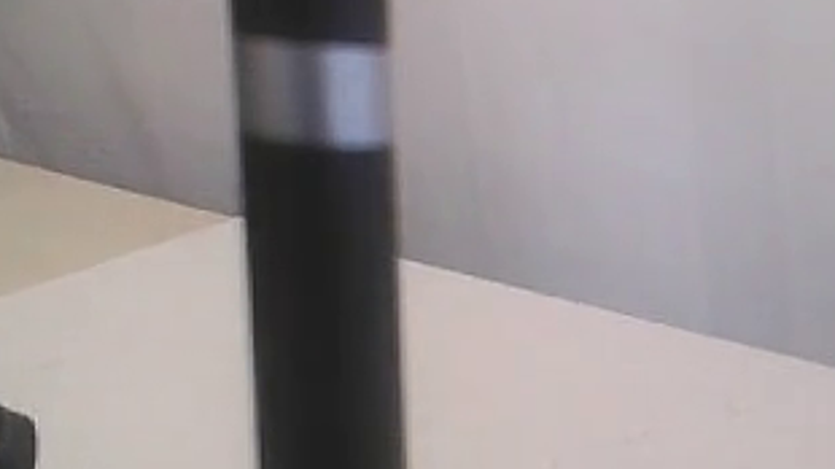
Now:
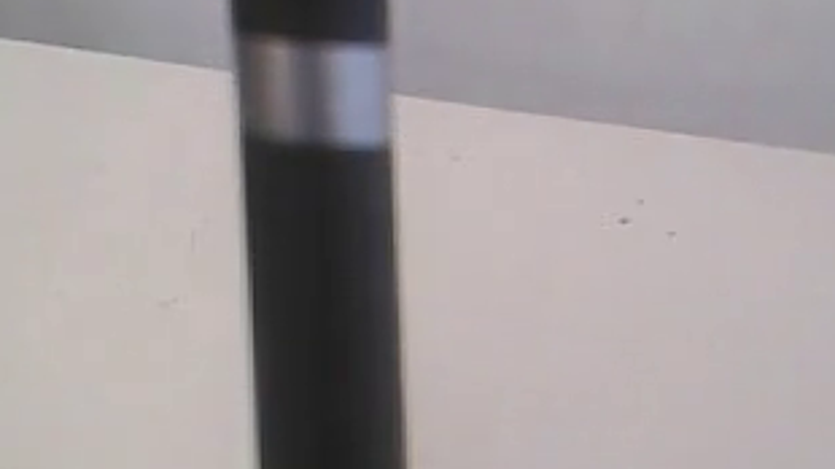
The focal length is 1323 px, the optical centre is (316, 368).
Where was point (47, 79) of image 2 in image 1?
[449, 303]
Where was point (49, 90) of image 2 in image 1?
[449, 313]
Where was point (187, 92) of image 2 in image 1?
[578, 330]
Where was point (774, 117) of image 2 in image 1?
out of view
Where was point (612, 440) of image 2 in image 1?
out of view
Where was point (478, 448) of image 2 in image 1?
out of view
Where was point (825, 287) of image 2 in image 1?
out of view
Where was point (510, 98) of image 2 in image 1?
out of view
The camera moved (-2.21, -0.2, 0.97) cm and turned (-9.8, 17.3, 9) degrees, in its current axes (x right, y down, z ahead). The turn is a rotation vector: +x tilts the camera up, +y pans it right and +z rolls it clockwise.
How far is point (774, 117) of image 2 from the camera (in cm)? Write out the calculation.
Match in image 1: out of view, so can't triangulate
Depth by eye: about 65.5 cm
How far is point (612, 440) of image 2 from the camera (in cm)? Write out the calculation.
Match in image 1: out of view, so can't triangulate
Depth by eye: about 41.7 cm
